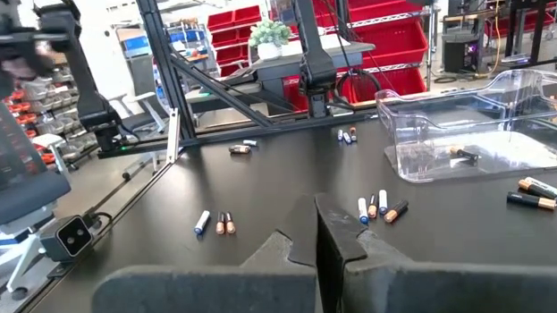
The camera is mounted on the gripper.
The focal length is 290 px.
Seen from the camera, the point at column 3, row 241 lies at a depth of 2012 millimetres.
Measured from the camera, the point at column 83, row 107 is 697 millimetres away.
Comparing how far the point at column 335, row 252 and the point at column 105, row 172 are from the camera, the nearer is the point at column 335, row 252.
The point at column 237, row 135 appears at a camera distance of 761 millimetres.
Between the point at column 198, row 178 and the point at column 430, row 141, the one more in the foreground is the point at column 430, row 141.
